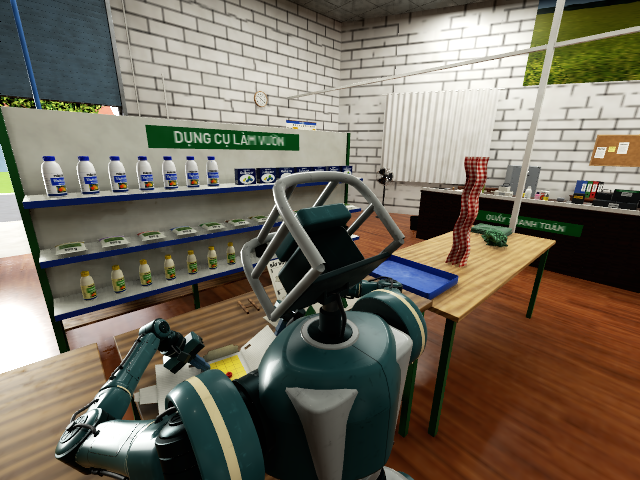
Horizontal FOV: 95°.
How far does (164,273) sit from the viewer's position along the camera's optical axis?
2419mm

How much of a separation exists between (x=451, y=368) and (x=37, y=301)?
400.9 centimetres

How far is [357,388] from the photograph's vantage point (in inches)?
16.18

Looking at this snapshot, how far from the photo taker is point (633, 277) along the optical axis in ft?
11.344

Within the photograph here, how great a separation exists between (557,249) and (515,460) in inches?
134.45

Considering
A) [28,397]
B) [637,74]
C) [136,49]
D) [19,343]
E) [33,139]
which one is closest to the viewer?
[28,397]

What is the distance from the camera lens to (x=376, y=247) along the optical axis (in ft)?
16.192

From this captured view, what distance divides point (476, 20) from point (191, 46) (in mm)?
5687

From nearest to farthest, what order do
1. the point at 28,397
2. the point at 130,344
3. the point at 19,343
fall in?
the point at 28,397 < the point at 130,344 < the point at 19,343

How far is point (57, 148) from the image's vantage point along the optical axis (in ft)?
5.999

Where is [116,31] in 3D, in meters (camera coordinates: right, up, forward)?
(-3.040, 3.115, 4.371)

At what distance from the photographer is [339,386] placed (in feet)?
1.337

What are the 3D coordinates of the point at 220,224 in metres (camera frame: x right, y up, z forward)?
(-0.835, 0.130, 2.456)

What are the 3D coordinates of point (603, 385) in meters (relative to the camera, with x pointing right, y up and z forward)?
(1.992, -1.023, 2.056)

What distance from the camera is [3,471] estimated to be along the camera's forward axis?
0.639 m

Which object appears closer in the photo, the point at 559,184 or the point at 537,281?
the point at 537,281

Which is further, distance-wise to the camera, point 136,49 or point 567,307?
point 136,49

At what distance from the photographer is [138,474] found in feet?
1.259

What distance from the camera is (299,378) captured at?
41.3cm

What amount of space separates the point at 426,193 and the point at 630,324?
3.106 metres

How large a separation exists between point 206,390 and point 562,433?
2232 mm

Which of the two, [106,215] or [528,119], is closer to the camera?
[106,215]

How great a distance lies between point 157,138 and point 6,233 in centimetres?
554.6
